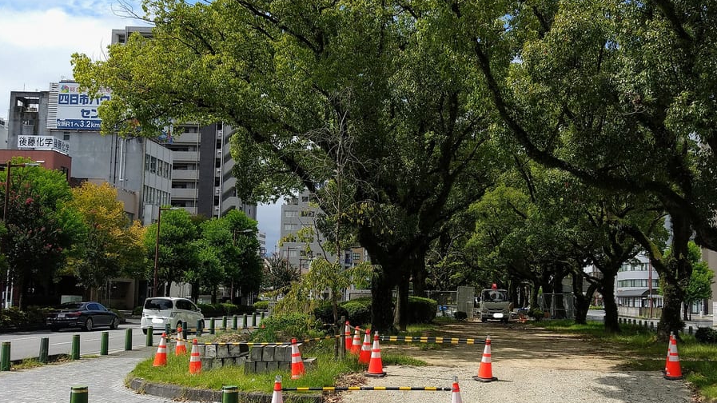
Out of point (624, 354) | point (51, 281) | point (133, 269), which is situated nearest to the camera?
point (624, 354)

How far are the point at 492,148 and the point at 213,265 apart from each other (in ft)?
129

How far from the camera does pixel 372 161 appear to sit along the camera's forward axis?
21.8 metres

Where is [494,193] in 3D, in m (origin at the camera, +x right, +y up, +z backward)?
(7.60, 0.43, -37.64)

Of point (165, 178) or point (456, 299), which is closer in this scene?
point (456, 299)

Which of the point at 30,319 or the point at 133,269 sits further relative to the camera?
the point at 133,269

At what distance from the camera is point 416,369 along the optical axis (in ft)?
50.7

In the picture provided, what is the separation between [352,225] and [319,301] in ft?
14.1

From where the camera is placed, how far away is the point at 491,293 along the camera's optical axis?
4752cm

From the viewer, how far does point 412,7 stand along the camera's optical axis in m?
20.9

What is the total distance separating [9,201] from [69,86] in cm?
4188

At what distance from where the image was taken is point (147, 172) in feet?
234

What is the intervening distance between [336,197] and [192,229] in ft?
125

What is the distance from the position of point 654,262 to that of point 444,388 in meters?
14.9

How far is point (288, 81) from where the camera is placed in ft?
68.1

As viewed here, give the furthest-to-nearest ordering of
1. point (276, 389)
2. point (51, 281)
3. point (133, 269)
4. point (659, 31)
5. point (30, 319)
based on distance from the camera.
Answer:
point (133, 269) → point (51, 281) → point (30, 319) → point (659, 31) → point (276, 389)

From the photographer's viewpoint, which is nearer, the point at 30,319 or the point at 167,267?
the point at 30,319

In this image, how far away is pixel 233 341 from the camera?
49.8ft

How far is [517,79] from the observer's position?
16.9 meters

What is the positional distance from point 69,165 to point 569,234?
44567mm

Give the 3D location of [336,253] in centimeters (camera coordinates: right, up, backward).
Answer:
(-56, -132, -1750)

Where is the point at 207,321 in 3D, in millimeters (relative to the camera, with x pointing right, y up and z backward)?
(-8729, -7013, -40272)

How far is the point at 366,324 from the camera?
26.4 meters
